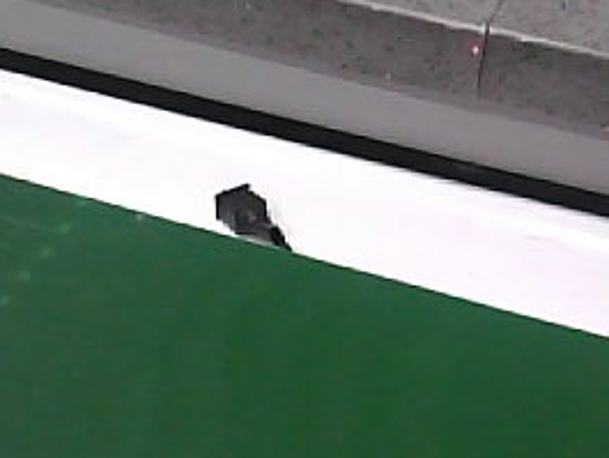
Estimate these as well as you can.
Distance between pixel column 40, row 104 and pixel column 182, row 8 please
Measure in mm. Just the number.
108
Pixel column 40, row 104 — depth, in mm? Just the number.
658
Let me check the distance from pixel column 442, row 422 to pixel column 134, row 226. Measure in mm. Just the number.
154
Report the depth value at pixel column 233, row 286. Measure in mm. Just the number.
434
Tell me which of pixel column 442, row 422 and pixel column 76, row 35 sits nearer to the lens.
pixel column 442, row 422
